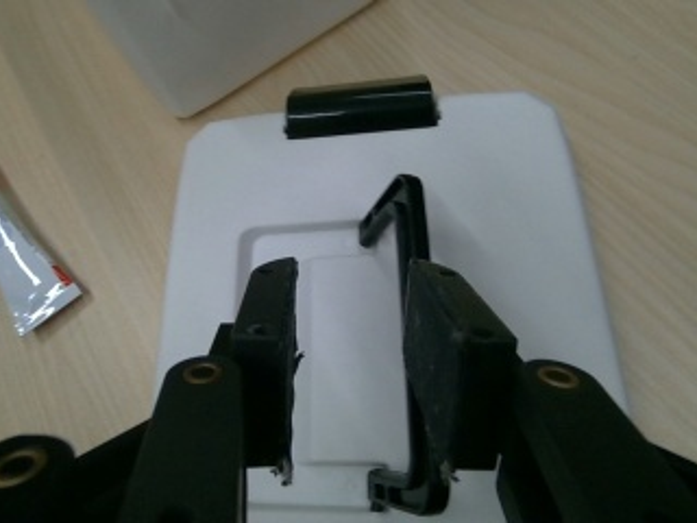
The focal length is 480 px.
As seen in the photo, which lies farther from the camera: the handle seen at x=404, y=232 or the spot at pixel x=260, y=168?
spot at pixel x=260, y=168
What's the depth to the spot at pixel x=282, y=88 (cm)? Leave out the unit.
26.3
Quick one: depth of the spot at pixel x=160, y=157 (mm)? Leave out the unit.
254
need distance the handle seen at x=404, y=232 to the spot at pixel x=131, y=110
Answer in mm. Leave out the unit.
201
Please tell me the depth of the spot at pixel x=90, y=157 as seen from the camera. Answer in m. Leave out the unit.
0.258
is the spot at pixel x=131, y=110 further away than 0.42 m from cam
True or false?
False.
